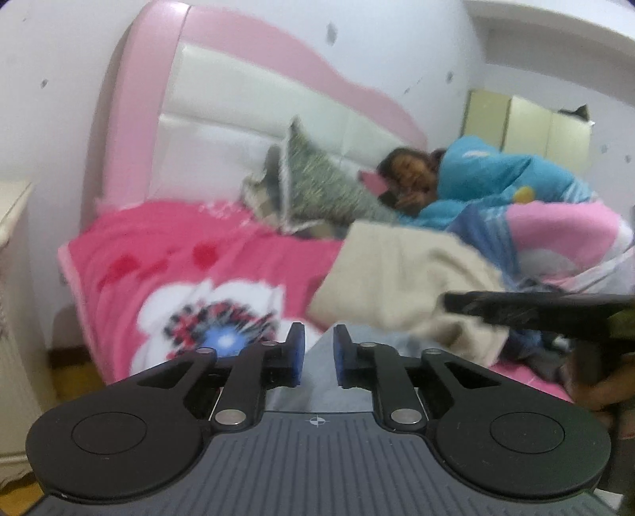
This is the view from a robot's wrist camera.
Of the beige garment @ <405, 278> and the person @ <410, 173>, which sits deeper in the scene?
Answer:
The person
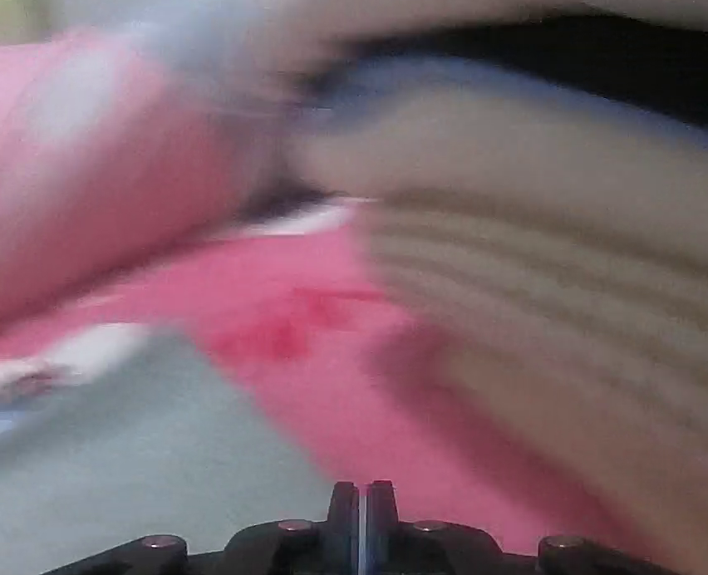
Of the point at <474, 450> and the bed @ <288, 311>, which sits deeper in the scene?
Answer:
The bed @ <288, 311>
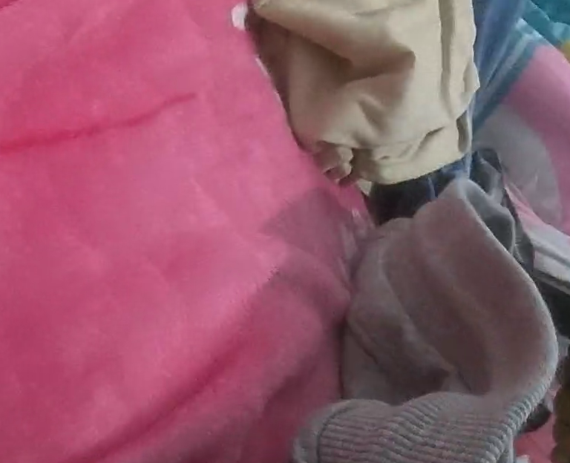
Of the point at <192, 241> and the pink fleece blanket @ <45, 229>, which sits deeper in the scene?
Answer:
The point at <192, 241>
